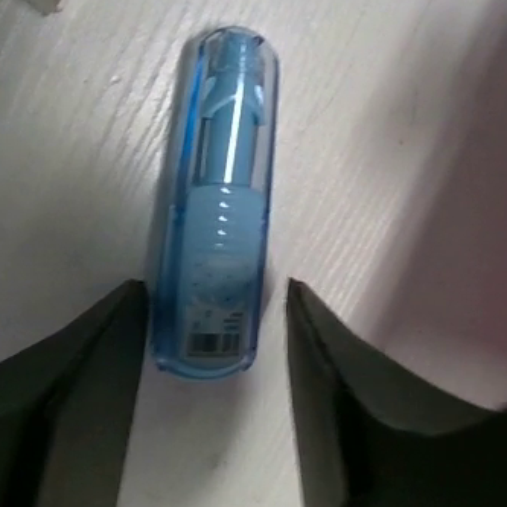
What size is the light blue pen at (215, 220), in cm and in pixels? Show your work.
Actual span ≈ 8.4 cm
Edge pixels: (198, 377), (238, 28)
Span in the image = √((238 − 198)² + (377 − 28)²) = 351 px
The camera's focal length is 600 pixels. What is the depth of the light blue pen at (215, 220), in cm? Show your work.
Depth = focal length × actual span ÷ span in the image = 600 × 8.4 ÷ 351 = 14.4 cm
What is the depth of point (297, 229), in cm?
16.2
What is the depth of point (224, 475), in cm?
16.8
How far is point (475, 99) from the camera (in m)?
0.172
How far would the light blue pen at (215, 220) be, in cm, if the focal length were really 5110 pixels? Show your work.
Depth = focal length × actual span ÷ span in the image = 5110 × 8.4 ÷ 351 = 122.3 cm
